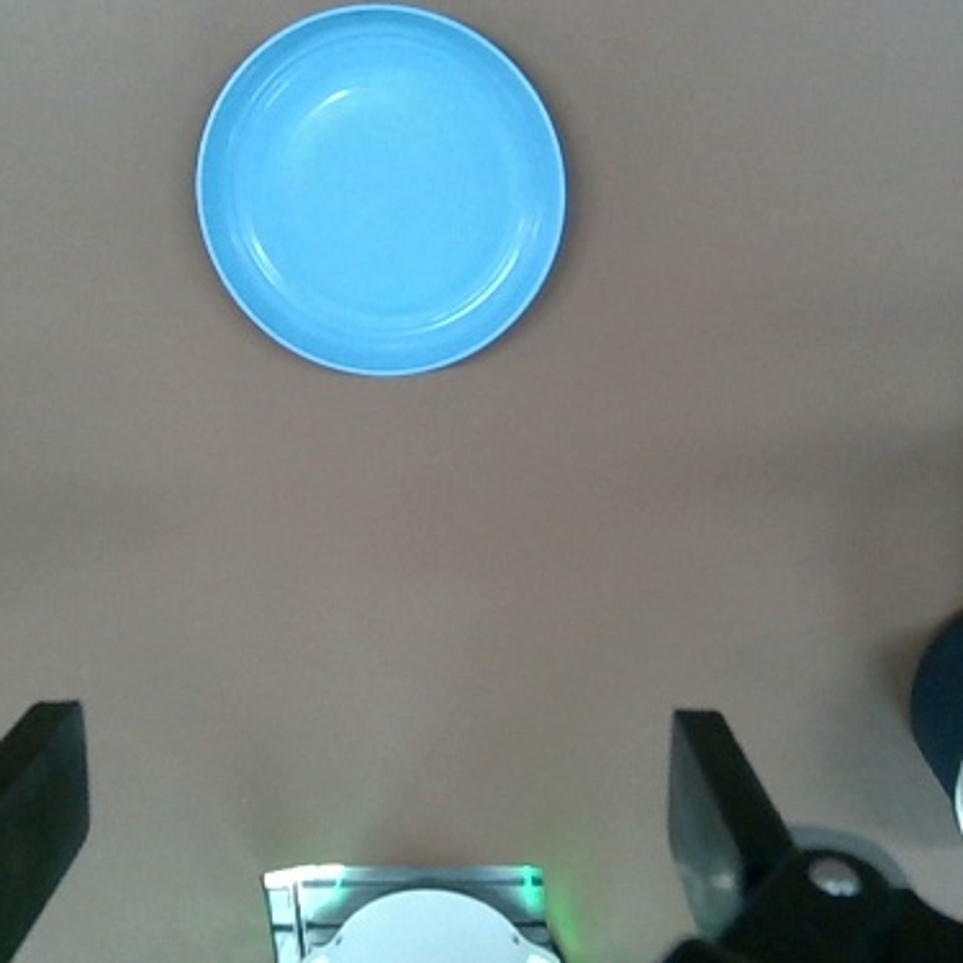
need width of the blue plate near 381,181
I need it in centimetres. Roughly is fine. 20 centimetres
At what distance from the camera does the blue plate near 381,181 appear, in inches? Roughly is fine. 22 inches
